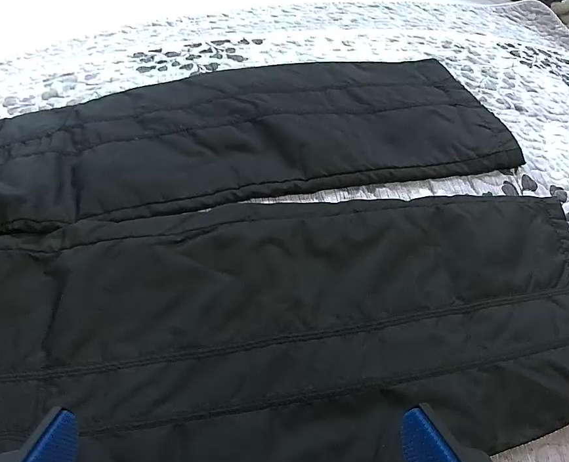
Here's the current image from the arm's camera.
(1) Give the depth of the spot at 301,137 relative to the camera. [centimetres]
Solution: Looks like 32.6 centimetres.
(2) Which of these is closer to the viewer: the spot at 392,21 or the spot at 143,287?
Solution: Should be the spot at 143,287.
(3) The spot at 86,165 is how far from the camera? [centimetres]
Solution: Maybe 30.1 centimetres.
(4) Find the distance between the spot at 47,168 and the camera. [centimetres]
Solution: The camera is 29.3 centimetres from the spot at 47,168.
